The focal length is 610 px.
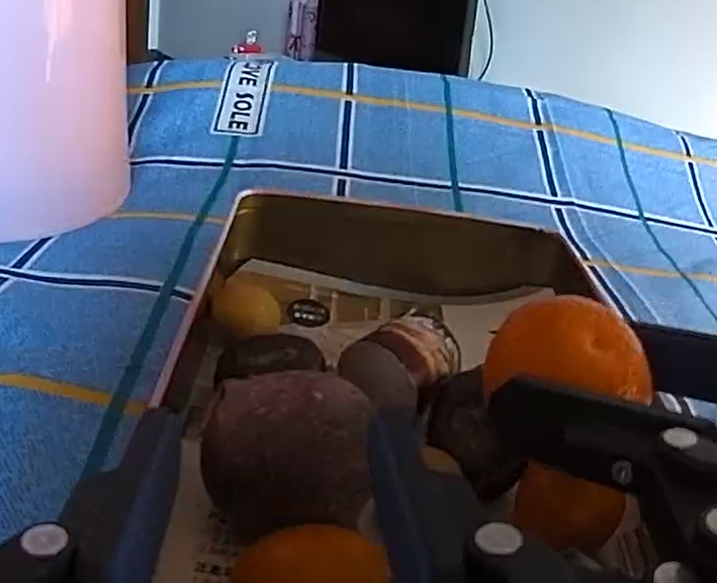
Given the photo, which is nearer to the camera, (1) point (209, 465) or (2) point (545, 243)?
(1) point (209, 465)

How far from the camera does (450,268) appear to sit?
0.28m

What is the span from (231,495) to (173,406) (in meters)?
0.03

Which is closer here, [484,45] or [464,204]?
[464,204]

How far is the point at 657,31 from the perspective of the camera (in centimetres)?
127.8

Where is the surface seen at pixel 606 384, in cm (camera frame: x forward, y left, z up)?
(13.3, -5.9, -2.2)

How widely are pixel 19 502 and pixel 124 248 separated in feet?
0.55

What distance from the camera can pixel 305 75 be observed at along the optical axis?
446 millimetres

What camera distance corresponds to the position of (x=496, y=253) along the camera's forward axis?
27.7 centimetres

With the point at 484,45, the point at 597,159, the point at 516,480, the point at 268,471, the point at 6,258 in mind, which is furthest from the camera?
the point at 484,45

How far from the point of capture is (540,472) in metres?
0.16

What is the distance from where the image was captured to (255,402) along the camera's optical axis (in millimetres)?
147

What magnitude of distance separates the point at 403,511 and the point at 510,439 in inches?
1.97

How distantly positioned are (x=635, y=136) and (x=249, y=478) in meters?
0.47

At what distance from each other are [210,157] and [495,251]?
0.22 m

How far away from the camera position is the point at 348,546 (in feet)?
0.42

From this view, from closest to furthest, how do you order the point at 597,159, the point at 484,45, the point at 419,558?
the point at 419,558 → the point at 597,159 → the point at 484,45

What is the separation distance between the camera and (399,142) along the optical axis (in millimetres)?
430

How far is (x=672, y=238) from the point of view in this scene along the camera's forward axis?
0.42 metres

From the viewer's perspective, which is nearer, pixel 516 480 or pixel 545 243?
pixel 516 480

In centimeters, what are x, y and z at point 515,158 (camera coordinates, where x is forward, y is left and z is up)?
(44.0, -12.1, 9.8)

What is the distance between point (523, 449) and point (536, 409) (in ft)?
0.04

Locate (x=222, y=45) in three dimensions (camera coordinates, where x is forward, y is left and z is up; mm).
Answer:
(3223, 760, 1424)
